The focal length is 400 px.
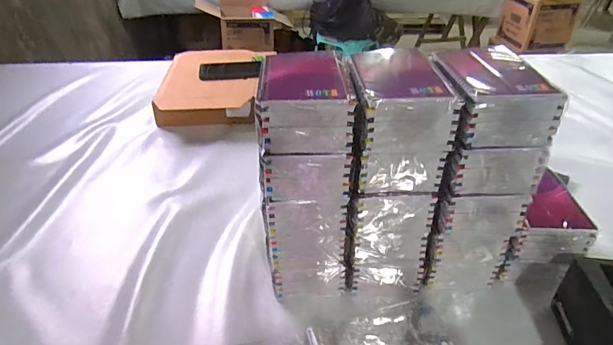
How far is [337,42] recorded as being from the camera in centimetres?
201.7

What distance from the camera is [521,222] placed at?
449mm

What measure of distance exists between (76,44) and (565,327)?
1.97m

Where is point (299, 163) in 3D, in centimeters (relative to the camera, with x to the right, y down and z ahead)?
(-0.7, -0.9, 40.3)

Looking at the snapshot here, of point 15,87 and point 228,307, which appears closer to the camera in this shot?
point 228,307

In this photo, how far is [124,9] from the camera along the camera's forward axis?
2064mm

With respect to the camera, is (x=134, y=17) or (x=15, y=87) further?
(x=134, y=17)

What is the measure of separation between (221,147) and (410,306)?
0.48m

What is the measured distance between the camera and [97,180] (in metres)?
0.72

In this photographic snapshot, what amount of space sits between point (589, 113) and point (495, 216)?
70.6 cm

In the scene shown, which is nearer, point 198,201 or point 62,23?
point 198,201

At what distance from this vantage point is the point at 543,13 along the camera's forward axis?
6.501 ft

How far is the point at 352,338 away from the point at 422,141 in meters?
0.26

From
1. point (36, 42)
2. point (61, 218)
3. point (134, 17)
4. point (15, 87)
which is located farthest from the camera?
point (134, 17)

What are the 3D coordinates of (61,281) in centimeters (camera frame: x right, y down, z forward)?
(-33.7, 15.0, 54.9)

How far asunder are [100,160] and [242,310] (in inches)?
18.12

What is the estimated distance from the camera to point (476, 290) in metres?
0.53

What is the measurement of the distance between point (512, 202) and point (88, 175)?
0.69 m

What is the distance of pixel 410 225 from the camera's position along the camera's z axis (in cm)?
46.6

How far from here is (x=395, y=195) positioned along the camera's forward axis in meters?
0.44

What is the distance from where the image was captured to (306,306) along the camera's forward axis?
1.670 feet

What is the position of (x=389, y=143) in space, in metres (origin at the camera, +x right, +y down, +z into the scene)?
(0.082, -0.028, 0.394)

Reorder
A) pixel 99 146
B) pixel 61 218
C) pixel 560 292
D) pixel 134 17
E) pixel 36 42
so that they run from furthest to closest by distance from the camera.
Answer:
pixel 134 17, pixel 36 42, pixel 99 146, pixel 61 218, pixel 560 292
